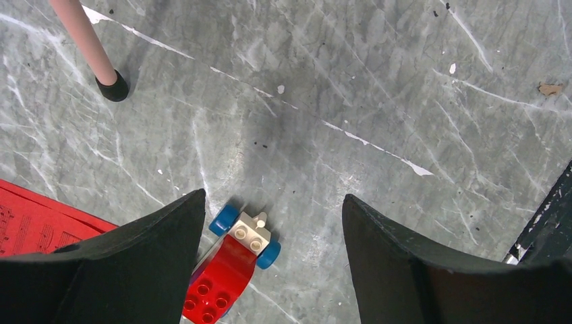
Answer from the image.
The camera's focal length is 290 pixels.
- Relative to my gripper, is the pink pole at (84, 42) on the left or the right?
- For the pink pole at (84, 42), it's left.
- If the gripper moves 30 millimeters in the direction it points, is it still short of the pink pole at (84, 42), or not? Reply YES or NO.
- YES
